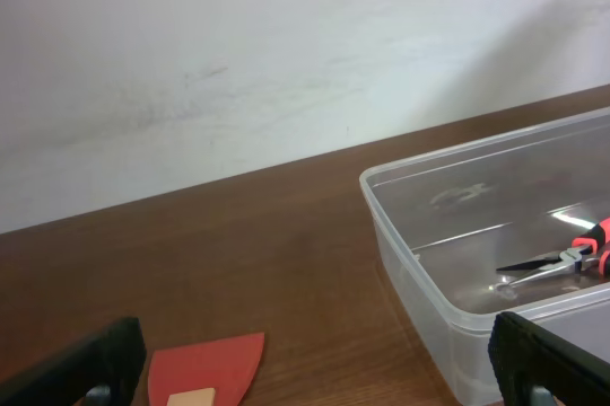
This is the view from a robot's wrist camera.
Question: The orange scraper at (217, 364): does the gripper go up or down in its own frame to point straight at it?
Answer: Down

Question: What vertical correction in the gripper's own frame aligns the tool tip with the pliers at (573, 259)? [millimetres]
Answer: Down 107 millimetres

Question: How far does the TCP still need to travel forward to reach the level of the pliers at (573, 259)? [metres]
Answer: 0.187 metres

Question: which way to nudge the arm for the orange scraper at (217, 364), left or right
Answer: Left

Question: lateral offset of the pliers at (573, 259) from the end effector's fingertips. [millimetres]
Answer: Right 216 millimetres

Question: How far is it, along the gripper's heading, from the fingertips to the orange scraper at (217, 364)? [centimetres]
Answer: 13.4 centimetres

